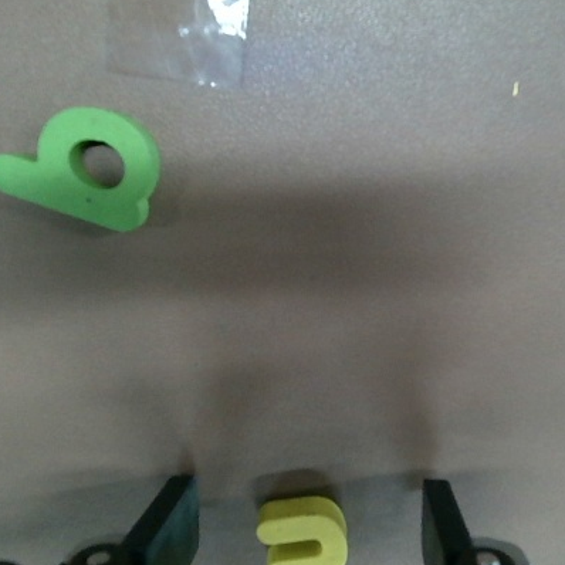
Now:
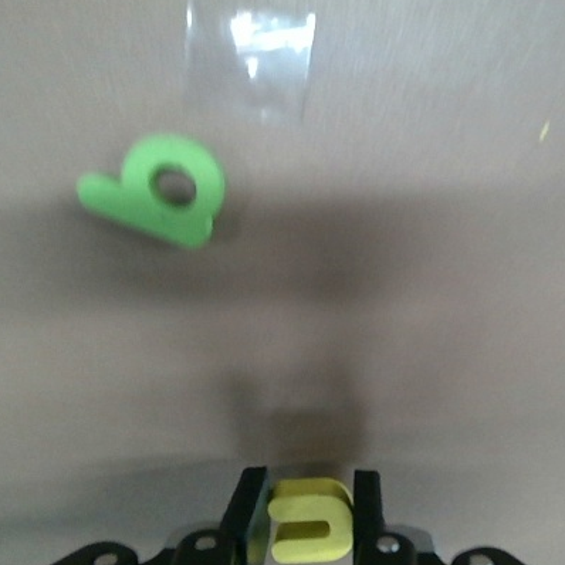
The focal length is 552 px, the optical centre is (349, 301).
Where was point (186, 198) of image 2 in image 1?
[115, 177]
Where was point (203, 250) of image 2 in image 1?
[140, 235]
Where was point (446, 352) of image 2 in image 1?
[417, 341]
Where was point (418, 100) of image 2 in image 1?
[371, 58]
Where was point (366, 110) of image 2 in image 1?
[314, 71]
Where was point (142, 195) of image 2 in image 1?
[63, 175]
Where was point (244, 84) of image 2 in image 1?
[174, 46]
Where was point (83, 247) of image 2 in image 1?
[3, 239]
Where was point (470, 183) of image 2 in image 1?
[435, 152]
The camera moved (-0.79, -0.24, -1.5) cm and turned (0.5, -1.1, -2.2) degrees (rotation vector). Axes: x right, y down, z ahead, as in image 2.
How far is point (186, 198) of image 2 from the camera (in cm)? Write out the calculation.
Match in image 1: (115, 177)
Lens distortion: small
Corrected for the turn = (115, 177) rotated by (-0.5, 1.1, 2.2) degrees = (133, 174)
Shift in x = 133 - 186 = -53 px
Pixels from centre = 133 - 349 = -216 px
Depth = (focal length * move right - pixels from centre * move ahead) / shift = (552 * (-0.79) - (-216) * (-1.5)) / (-53) = (-436.08 - 324) / (-53) = -760.08 / (-53) = 14.3 cm
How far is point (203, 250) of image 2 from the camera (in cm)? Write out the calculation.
Match in image 1: (140, 235)
Lens distortion: small
Corrected for the turn = (140, 235) rotated by (-0.5, 1.1, 2.2) degrees = (155, 233)
Shift in x = 155 - 203 = -48 px
Pixels from centre = 155 - 349 = -194 px
Depth = (focal length * move right - pixels from centre * move ahead) / shift = (552 * (-0.79) - (-194) * (-1.5)) / (-48) = (-436.08 - 291) / (-48) = -727.08 / (-48) = 15.1 cm
